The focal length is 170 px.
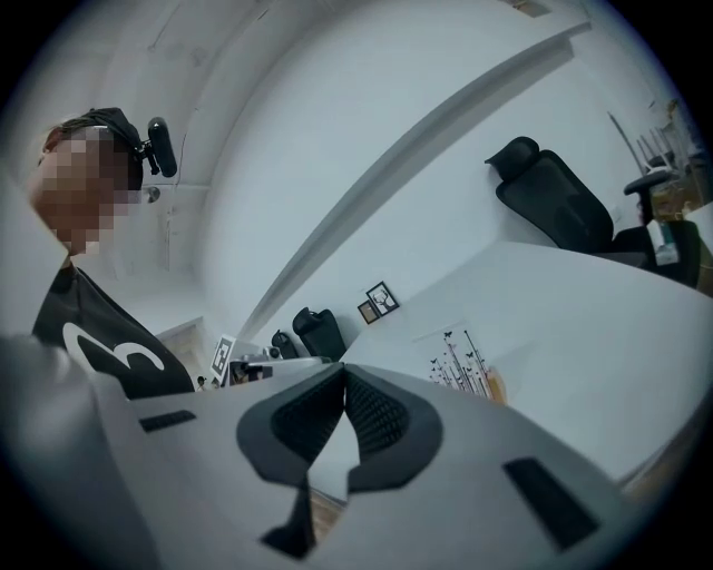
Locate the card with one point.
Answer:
[457,356]

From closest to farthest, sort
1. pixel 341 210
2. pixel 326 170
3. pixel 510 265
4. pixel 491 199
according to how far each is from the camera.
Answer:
pixel 510 265, pixel 491 199, pixel 326 170, pixel 341 210

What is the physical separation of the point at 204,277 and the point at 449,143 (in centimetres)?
288.2

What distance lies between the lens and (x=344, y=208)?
3.149 ft

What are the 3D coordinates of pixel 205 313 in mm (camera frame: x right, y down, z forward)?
(-2317, 453, 2101)

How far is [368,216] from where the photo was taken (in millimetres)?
945

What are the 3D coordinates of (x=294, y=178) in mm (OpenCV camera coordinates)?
(-372, -659, 917)

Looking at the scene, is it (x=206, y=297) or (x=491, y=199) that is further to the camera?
(x=206, y=297)

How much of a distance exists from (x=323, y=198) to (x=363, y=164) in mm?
288

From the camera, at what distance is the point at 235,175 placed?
3.669ft

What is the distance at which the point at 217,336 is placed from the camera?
2214mm

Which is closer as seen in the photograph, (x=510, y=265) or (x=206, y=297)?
(x=510, y=265)

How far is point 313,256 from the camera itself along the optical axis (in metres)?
1.184

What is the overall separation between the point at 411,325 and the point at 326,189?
816mm

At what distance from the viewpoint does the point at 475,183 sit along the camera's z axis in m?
0.662

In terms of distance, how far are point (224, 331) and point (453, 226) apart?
111.92 inches

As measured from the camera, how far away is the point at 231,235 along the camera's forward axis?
133.4 cm

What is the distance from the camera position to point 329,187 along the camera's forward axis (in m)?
0.849
